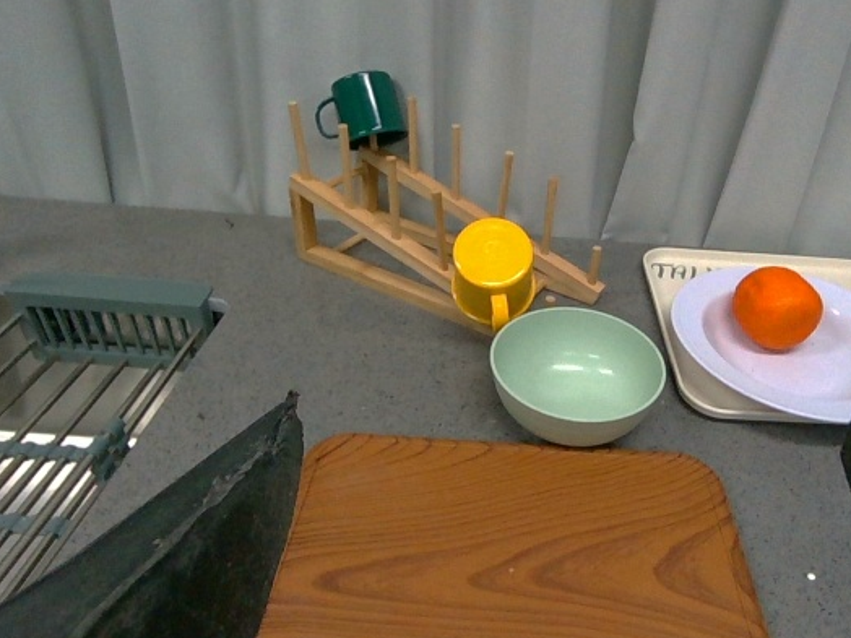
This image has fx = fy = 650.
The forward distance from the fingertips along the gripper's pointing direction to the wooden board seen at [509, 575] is 184 mm.
